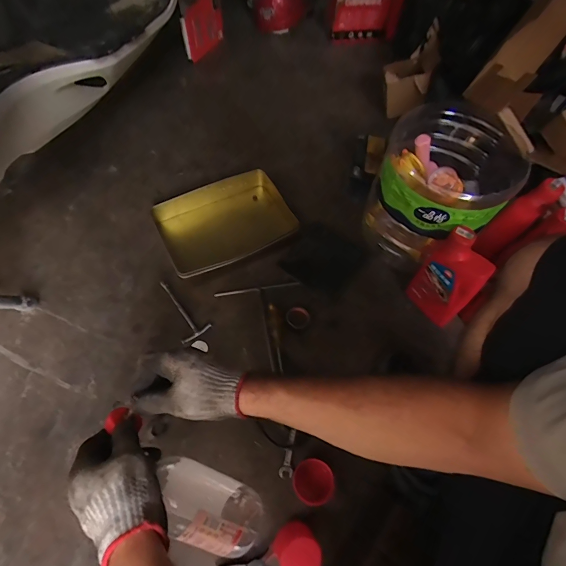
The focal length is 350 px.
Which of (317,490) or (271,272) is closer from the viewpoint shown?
(317,490)

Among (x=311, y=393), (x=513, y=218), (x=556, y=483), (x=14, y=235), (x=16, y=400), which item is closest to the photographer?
(x=556, y=483)

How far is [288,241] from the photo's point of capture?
0.798 m

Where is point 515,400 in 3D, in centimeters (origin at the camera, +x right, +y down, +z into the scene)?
(18.7, 9.5, 27.8)

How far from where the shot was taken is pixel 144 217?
0.889m

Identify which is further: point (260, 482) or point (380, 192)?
point (380, 192)

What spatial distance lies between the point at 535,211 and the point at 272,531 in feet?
2.627

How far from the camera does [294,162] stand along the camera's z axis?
0.967 metres

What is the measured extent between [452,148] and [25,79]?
0.848 m

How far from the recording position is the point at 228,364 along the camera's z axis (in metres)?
0.718

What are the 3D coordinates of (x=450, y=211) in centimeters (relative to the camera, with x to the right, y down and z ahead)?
(30.1, -12.9, 62.1)

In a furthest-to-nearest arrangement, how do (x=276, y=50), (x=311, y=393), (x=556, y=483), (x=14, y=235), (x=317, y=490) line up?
(x=276, y=50), (x=14, y=235), (x=317, y=490), (x=311, y=393), (x=556, y=483)

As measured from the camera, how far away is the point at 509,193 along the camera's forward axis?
1.974 ft

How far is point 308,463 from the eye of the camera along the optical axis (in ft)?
2.016

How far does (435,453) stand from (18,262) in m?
0.928

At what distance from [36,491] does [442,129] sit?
1068mm

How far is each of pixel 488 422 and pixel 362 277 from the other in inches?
19.58

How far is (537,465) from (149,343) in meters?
0.663

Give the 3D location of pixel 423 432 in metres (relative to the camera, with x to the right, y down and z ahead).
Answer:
(0.134, 0.142, 0.329)

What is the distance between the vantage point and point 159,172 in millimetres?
960

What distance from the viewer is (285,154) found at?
0.982m

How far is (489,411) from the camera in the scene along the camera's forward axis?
308mm

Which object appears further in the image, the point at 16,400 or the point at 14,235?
the point at 14,235
